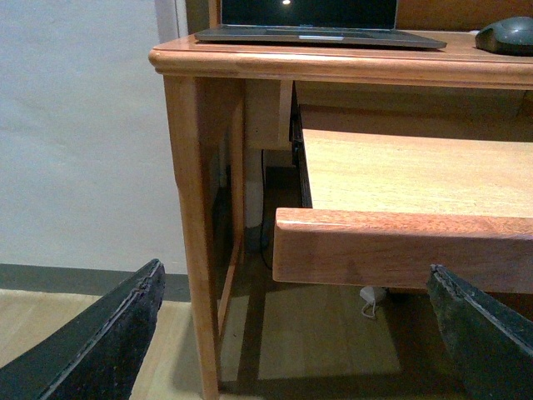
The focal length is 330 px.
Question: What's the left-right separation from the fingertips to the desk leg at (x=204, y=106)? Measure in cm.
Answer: Left: 8.4 cm

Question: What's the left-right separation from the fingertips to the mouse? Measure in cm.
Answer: Right: 26.4 cm

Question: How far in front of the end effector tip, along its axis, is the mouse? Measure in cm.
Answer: 33.8 cm

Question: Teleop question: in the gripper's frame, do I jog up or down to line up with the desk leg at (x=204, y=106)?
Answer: Down

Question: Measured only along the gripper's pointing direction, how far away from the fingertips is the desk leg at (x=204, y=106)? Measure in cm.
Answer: 33.7 cm

